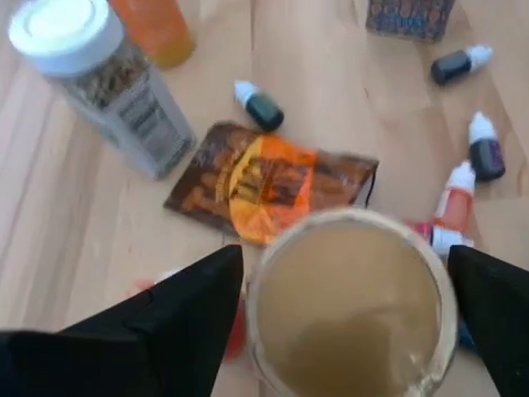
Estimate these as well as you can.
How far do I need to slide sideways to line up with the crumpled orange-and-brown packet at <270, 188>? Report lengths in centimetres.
Maybe 3.9 cm left.

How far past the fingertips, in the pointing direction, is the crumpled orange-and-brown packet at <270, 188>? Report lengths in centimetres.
The crumpled orange-and-brown packet at <270, 188> is 12.0 cm ahead.

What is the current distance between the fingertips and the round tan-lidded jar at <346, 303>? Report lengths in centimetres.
My estimate: 1.8 cm.

